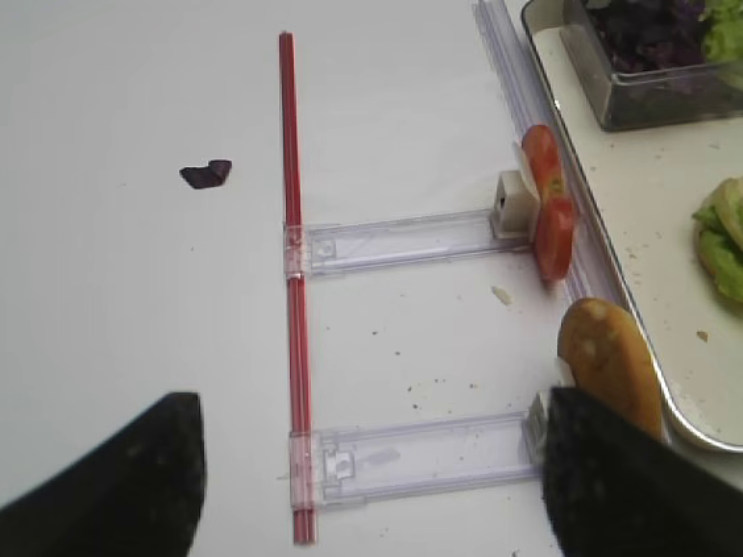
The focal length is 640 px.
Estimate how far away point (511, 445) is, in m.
0.33
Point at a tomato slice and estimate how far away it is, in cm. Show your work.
Position in the image: (555, 229)
Edges: (550, 281), (557, 198)
Apparent span = √((557 − 550)² + (281 − 198)²) = 83 px
Physical span ≈ 4.7 cm
Depth = focal length × physical span ÷ apparent span = 640 × 4.7 ÷ 83 = 36.2 cm
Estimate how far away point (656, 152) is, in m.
0.43
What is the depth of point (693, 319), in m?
0.36
